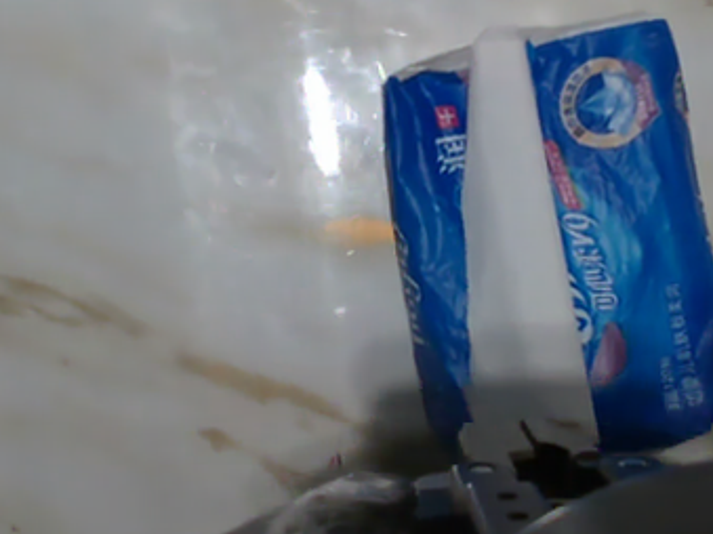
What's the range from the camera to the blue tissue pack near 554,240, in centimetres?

31.1cm

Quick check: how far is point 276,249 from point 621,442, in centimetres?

14.0cm

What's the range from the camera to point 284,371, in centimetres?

35.8cm

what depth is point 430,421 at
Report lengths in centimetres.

34.7cm

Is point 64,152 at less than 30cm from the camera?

no

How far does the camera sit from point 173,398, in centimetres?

35.8cm

